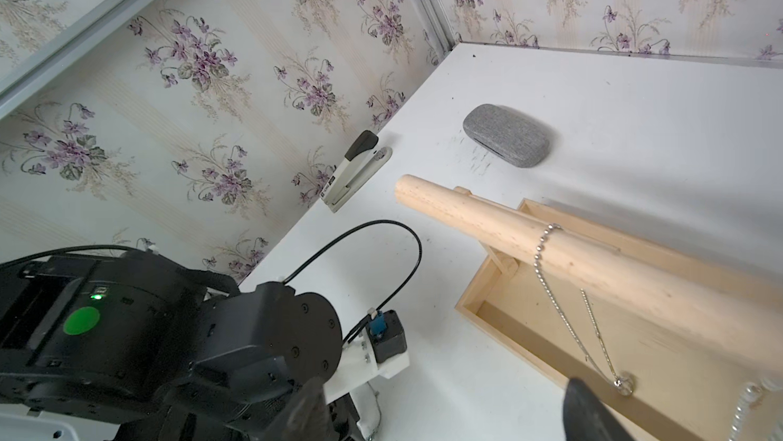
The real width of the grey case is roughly 2.7 inches.
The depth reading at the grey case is 21.0 inches.
